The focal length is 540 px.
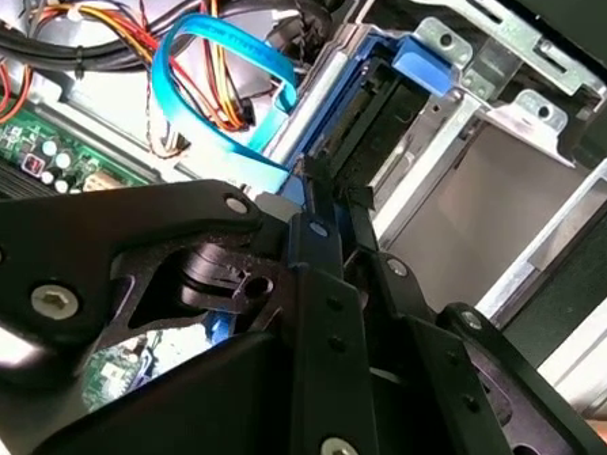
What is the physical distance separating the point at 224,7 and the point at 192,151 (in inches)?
3.95

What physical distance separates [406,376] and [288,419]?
0.104 ft

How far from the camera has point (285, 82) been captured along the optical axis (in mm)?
210

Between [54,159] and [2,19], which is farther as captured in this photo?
[54,159]

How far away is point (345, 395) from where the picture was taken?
75mm

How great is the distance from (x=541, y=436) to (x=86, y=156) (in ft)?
0.90

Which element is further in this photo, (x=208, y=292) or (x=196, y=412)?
(x=208, y=292)

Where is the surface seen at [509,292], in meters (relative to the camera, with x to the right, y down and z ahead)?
(0.063, 0.020, 0.166)

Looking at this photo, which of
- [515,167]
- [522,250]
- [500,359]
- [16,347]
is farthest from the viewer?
[515,167]

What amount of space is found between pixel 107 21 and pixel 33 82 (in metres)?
0.09

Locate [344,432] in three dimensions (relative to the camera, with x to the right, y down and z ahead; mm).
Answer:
(5, 26, 68)

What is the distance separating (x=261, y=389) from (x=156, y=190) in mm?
45

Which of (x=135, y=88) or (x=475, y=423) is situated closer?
(x=475, y=423)

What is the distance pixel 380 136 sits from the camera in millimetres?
164

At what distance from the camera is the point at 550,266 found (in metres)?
0.16

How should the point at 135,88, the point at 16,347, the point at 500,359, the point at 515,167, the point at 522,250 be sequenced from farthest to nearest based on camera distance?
the point at 135,88 > the point at 515,167 > the point at 522,250 > the point at 500,359 > the point at 16,347

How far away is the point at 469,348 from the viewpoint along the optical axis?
112 millimetres

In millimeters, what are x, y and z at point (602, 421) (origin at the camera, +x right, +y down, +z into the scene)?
(204, 133, 365)

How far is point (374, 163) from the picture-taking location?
16.7 cm

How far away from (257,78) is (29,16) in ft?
0.36

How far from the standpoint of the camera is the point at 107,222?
8.8 centimetres

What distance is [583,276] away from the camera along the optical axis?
0.16 m

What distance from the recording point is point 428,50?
151 millimetres
